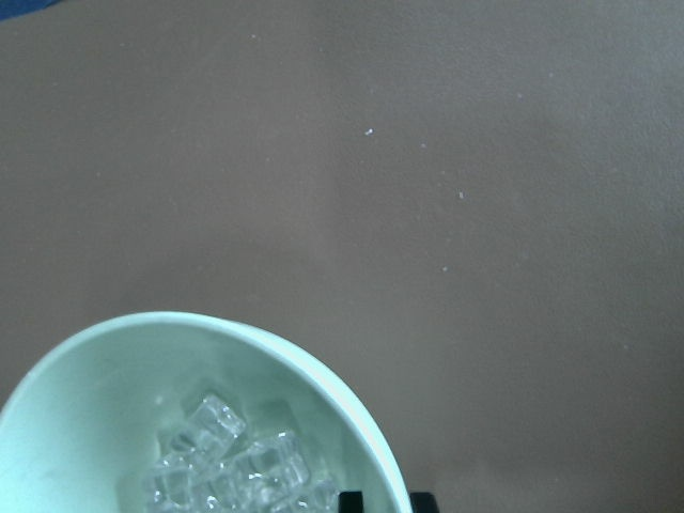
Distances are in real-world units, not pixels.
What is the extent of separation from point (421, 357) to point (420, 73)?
100 millimetres

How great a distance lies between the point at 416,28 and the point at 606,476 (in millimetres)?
163

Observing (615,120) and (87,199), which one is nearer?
(615,120)

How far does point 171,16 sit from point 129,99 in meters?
0.038

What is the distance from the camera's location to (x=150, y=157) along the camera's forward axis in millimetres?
201

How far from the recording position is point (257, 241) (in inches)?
7.43

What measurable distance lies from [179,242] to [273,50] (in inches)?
3.26

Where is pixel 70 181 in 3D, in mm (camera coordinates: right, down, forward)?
(-117, -32, 211)

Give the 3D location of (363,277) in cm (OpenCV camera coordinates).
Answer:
(0.7, 0.8, 17.8)

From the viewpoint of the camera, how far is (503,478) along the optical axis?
165 millimetres

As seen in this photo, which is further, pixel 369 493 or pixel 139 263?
pixel 139 263

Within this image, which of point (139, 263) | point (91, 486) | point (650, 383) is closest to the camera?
point (650, 383)

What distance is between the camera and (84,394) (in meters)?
0.173

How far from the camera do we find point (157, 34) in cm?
20.1

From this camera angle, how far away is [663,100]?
6.09 inches

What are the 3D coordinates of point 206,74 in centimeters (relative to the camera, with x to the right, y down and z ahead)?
(-5.4, -7.1, 19.5)

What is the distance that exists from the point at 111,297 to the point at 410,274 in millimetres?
124

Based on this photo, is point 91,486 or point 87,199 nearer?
point 91,486

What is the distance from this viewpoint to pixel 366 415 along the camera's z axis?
175 mm

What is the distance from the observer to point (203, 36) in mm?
196

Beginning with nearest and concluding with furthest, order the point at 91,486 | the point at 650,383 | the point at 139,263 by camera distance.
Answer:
1. the point at 650,383
2. the point at 91,486
3. the point at 139,263

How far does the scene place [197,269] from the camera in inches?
7.67

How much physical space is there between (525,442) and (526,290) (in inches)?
1.99
